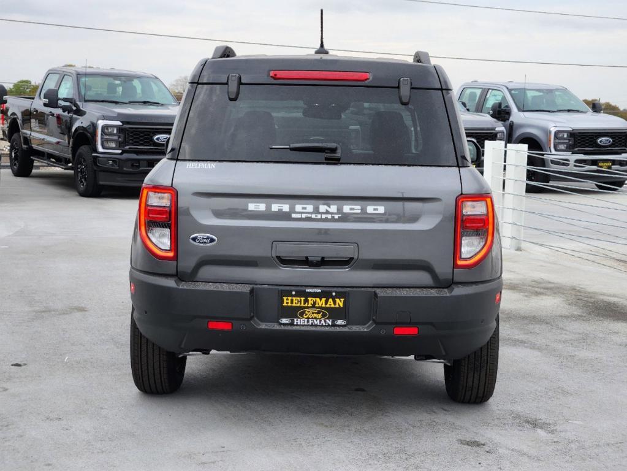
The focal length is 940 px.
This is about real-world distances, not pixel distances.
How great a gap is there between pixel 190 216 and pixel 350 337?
36.8 inches

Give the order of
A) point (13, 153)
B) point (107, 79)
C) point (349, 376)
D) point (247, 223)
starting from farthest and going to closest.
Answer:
point (13, 153) → point (107, 79) → point (349, 376) → point (247, 223)

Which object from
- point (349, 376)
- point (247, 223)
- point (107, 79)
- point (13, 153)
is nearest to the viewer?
point (247, 223)

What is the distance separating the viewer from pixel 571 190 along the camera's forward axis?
19453mm

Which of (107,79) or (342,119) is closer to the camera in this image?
(342,119)

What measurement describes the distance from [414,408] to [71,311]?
3.34 m

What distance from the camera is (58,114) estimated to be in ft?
54.1

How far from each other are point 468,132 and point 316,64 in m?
14.0

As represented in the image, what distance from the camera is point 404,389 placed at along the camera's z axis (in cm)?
536

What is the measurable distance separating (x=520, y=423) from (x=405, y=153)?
1493mm

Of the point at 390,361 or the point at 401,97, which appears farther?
the point at 390,361

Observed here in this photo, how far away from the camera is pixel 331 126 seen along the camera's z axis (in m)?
4.52

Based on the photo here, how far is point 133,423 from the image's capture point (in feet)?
15.3

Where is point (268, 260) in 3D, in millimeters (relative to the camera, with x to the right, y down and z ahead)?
(-208, 118, 4375)

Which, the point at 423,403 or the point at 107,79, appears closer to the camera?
the point at 423,403

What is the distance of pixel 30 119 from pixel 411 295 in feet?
49.3

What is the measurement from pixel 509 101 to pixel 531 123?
0.98 m

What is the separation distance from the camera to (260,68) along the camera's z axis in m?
4.58

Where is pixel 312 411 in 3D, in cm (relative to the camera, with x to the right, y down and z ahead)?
(-1, 91, 488)

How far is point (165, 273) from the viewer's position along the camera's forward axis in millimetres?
4473

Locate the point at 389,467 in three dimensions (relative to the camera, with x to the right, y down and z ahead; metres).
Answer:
(0.33, 1.00, 4.08)

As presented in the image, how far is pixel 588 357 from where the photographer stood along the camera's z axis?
6.21m

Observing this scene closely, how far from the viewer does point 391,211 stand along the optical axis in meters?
4.37
